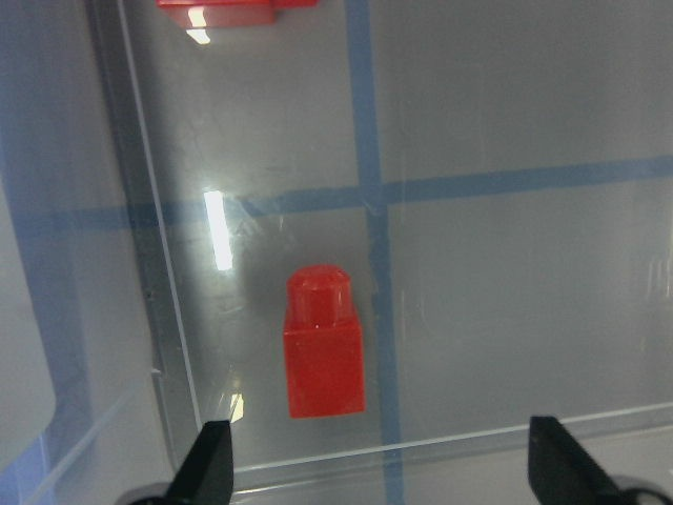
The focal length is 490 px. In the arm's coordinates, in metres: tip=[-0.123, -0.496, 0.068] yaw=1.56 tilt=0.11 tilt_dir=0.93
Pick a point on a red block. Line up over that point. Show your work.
Red block: at (323, 330)
Spot straight below the gripper: (363, 385)
Offset right in the image ≈ -0.015 m
Offset up in the image ≈ 0.023 m
Image right, in the arm's axes = (cos(yaw), sin(yaw)) = (cos(1.56), sin(1.56)) = (0.011, 1.000)
Image up, in the arm's axes = (-sin(yaw), cos(yaw)) = (-1.000, 0.011)
Move = offset right × image right + offset up × image up = -0.015 × (0.011, 1.000) + 0.023 × (-1.000, 0.011) = (-0.023, -0.015) m
Target = tip + move = (-0.123, -0.496) + (-0.023, -0.015) = (-0.146, -0.511) m
Length of the move = √((-0.023)² + (-0.015)²) = 0.027 m
Already lined up (within 0.02 m)? 0.027 ≥ 0.02, so no
